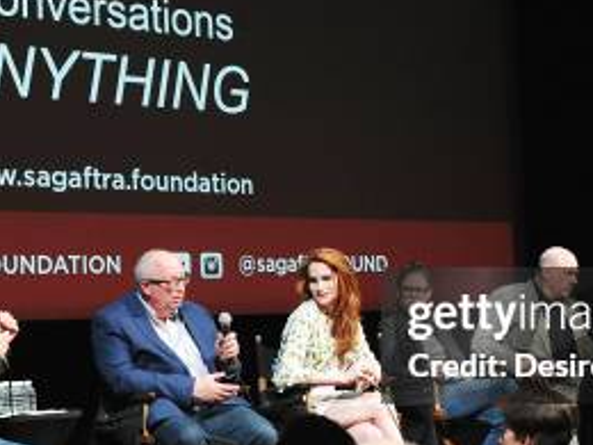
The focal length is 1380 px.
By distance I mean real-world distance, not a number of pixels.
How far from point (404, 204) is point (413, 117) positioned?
1.34 feet

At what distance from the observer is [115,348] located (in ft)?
14.9

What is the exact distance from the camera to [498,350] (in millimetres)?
5334

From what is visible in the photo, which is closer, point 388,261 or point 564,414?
point 564,414

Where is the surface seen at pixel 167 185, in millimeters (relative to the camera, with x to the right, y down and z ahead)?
(-507, -144, 5435)

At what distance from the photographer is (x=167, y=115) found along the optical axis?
5.45m

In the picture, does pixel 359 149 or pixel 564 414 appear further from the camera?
pixel 359 149

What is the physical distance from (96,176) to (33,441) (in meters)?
1.01

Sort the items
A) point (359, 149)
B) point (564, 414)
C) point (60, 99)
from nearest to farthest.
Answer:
point (564, 414) → point (60, 99) → point (359, 149)

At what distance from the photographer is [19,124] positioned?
5.05 m

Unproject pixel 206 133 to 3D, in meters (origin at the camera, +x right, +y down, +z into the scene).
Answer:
(-0.36, -0.36, 5.56)

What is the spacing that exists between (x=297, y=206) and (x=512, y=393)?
1.23 m

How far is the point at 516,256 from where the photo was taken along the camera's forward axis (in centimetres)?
669

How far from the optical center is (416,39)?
6342mm

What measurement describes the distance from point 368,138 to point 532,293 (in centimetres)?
108

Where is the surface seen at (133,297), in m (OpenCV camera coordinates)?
(-0.55, 0.25, 4.69)

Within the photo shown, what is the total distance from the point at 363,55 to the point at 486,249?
43.4 inches

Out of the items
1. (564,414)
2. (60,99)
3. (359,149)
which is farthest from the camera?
(359,149)

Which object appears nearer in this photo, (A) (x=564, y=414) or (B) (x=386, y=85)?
(A) (x=564, y=414)

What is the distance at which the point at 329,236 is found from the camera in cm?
592

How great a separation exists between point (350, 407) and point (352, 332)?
10.4 inches

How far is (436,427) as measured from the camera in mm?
5402

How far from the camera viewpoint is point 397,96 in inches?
246
